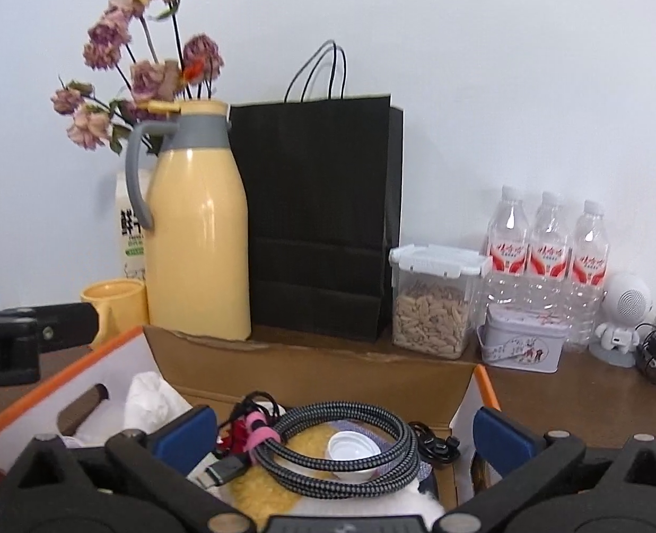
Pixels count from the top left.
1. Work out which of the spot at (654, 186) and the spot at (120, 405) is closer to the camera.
the spot at (120, 405)
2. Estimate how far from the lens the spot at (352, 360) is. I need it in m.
about 0.327 meters
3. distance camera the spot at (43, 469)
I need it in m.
about 0.062 meters
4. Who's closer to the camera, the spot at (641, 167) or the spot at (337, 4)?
the spot at (641, 167)
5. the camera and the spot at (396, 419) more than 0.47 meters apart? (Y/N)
N
